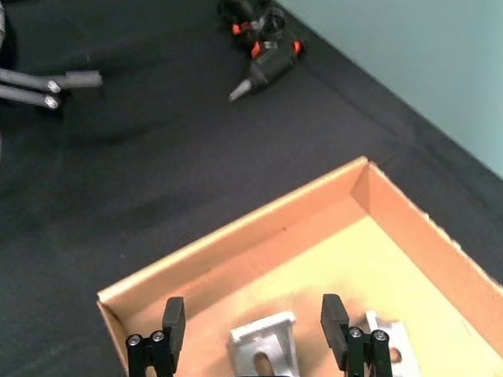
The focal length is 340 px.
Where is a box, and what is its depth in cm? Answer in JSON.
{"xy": [346, 235], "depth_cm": 25.4}
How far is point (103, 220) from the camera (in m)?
0.252
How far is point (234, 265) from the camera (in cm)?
23.6
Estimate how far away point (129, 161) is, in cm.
28.3
